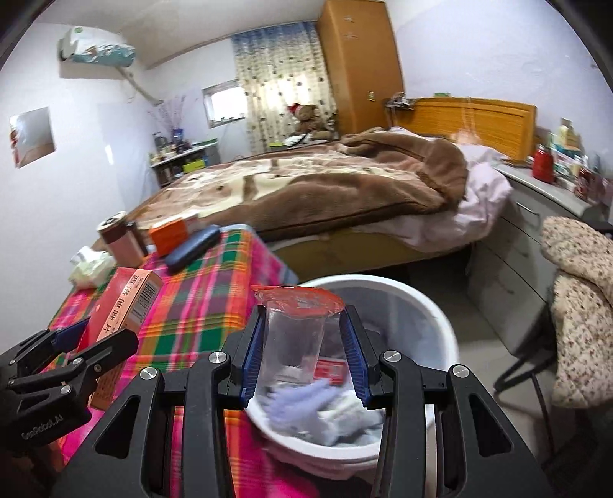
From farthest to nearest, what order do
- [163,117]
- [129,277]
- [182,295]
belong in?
[163,117] > [182,295] > [129,277]

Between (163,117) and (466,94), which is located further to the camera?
(163,117)

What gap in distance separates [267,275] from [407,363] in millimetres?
439

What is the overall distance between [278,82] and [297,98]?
30.4 cm

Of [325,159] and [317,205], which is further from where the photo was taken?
[325,159]

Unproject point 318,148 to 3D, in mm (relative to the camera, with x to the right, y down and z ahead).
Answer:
(145, -825, 1721)

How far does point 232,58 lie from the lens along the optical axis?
1.947 m

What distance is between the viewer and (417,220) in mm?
614

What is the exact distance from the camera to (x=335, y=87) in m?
2.005

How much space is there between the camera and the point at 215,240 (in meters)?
0.498

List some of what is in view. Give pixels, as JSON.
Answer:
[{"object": "clear plastic cup", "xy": [295, 337]}]

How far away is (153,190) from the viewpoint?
7.137ft

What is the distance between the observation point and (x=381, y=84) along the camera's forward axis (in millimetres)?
1590

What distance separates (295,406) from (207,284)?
0.837ft

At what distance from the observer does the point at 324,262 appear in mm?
732

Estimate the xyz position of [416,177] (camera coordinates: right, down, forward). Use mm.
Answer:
(458, -302, 819)

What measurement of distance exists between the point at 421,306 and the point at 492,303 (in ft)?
2.308

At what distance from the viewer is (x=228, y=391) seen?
0.063m
